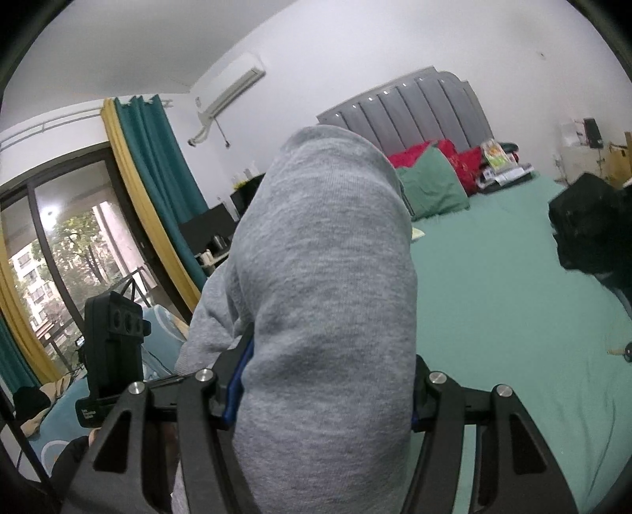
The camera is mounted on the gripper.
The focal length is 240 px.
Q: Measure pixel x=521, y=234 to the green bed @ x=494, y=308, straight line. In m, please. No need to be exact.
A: That's roughly 0.38 metres.
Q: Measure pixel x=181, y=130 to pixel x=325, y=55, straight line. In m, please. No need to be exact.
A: That's roughly 1.72 metres.
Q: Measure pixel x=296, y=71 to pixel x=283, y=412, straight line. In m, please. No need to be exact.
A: That's roughly 2.45 metres.
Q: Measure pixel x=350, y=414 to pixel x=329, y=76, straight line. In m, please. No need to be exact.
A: That's roughly 2.30 metres.
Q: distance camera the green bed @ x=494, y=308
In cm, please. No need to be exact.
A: About 43 centimetres.
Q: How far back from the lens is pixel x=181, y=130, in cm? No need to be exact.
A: Somewhere near 209 centimetres.
